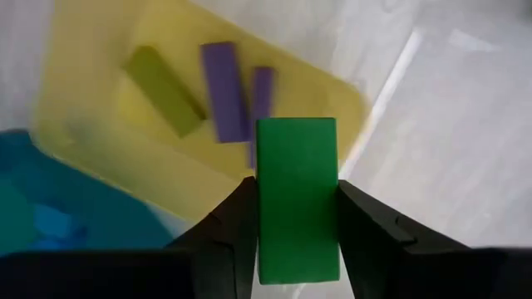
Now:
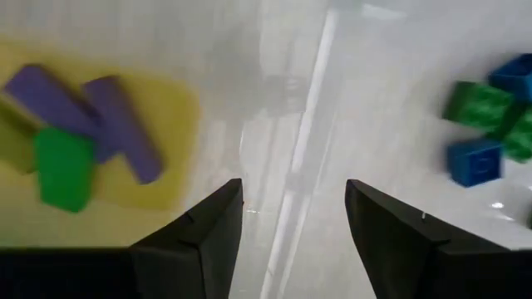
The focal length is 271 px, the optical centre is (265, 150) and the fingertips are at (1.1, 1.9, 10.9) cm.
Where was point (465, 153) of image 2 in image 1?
out of view
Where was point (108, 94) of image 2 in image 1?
[268, 83]
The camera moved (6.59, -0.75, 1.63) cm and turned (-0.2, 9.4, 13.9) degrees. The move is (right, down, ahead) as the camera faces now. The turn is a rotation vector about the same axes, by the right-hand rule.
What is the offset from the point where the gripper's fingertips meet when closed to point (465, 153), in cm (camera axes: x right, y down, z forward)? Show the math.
In image 1: out of view, so can't triangulate
Depth: about 21.5 cm
Right of the camera: about 16.1 cm
Down from the camera: about 0.2 cm
Offset = (right, down, depth) - fingertips = (16.1, 0.2, 21.5) - (1.1, 1.9, 10.9) = (15.0, -1.7, 10.6) cm
If I closed now, would that point be between the fingertips? no
